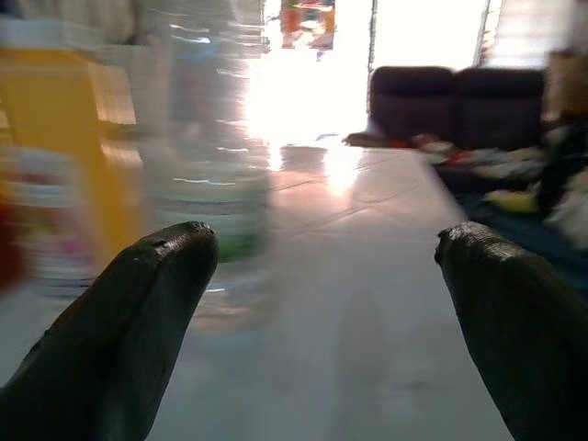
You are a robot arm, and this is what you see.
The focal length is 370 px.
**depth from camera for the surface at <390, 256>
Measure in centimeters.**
about 35.1 cm

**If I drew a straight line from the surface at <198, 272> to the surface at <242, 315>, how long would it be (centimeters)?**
about 16.9 cm

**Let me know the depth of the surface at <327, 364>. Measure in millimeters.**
about 222 mm

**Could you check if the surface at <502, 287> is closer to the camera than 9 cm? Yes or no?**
yes

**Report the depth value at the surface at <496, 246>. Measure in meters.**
about 0.080 m

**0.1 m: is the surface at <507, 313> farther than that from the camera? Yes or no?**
no

